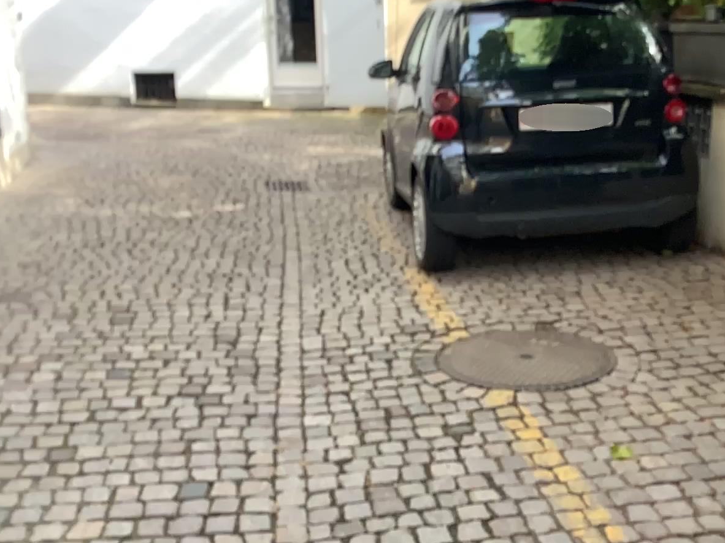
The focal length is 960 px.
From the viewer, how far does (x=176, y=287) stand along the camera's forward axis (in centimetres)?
499

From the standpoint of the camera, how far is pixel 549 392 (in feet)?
11.6

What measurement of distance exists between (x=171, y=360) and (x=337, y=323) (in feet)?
2.66

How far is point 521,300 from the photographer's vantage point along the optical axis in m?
4.61

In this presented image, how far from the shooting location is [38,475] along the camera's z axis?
2.99 meters

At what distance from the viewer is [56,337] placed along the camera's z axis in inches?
166

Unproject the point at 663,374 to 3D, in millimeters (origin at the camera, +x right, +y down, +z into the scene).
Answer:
(1151, 393, 3655)

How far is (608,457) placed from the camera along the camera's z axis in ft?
9.91

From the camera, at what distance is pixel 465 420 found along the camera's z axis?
3.35 metres

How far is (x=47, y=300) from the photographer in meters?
4.74

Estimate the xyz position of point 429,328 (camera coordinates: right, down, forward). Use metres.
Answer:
(0.30, 0.26, 4.31)

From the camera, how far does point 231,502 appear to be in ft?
9.32

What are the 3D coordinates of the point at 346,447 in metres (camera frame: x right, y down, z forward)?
(-0.05, 0.58, 3.19)
